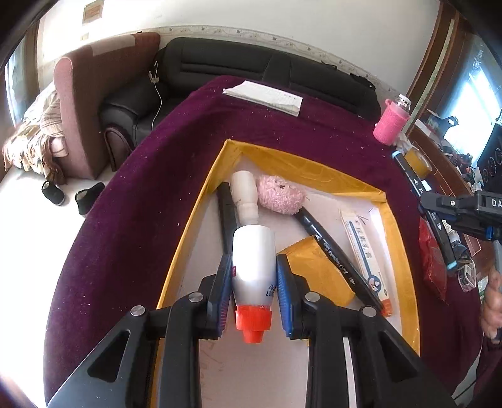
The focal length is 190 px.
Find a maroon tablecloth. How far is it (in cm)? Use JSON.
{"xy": [132, 201], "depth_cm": 16.0}
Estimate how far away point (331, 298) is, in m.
0.125
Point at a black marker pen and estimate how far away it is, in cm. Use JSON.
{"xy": [333, 251], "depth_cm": 16.6}
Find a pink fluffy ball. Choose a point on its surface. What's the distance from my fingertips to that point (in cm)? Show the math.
Where the fingertips would meet: at (251, 262), depth ≈ 13.1 cm
Pink fluffy ball: at (281, 195), depth ≈ 18.1 cm
Ahead = object depth - fingertip depth = 18.1 - 13.1 = 5.0 cm
Right of the fingertips ≈ 2.8 cm
Down from the fingertips ≈ -5.1 cm
Distance = sqrt(ahead^2 + right^2 + down^2) = sqrt(5.0^2 + 2.8^2 + (-5.1)^2) = 7.7 cm
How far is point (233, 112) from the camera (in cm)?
33.1
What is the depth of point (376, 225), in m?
0.221
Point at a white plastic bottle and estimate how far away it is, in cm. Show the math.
Location: (243, 195)
Opposite edges: (232, 199), (257, 195)
Size in the image = sqrt((257 - 232)^2 + (199 - 195)^2) = 25 px
True size ≈ 2.3 cm
Depth = focal length * true size / size in the image = 190 * 2.3 / 25 = 17.5 cm
